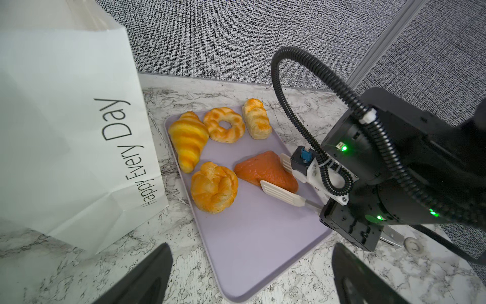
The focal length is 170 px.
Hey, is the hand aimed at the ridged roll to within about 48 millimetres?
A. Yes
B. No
A
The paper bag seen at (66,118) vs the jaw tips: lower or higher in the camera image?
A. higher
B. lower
A
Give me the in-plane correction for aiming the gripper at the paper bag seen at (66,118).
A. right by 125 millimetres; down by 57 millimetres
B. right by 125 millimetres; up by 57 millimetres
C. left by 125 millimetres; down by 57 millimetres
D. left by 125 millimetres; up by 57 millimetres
D
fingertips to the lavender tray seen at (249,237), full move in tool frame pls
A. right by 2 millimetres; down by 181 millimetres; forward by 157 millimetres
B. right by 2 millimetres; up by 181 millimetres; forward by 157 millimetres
A
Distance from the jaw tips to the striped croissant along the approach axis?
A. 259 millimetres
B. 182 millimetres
A
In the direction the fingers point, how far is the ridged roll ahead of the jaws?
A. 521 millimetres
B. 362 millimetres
B
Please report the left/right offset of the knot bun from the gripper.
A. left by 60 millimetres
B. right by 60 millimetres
A
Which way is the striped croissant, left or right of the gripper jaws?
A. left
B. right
A
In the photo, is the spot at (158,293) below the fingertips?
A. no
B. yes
B
